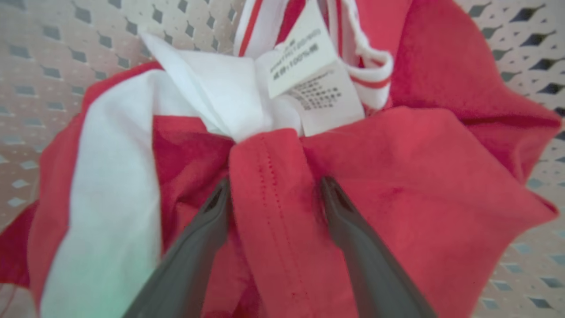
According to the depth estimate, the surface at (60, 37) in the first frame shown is 7.8 centimetres from the camera.
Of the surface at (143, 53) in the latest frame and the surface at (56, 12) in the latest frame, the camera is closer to the surface at (56, 12) in the latest frame.
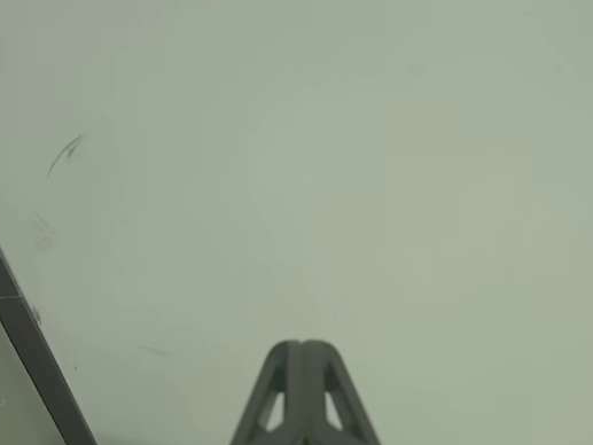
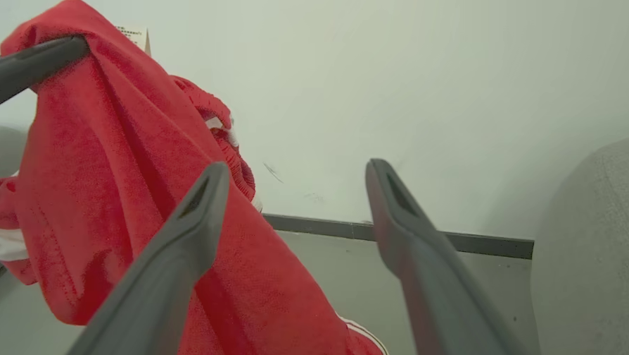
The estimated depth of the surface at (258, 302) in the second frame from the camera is 62.8 centimetres.
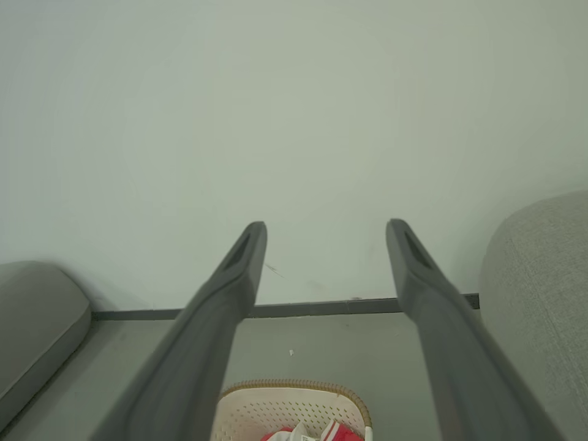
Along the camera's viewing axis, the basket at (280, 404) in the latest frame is 52.4 centimetres out.
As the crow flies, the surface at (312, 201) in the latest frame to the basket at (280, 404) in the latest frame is 37.0 centimetres.
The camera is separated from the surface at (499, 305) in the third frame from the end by 58.4 centimetres.
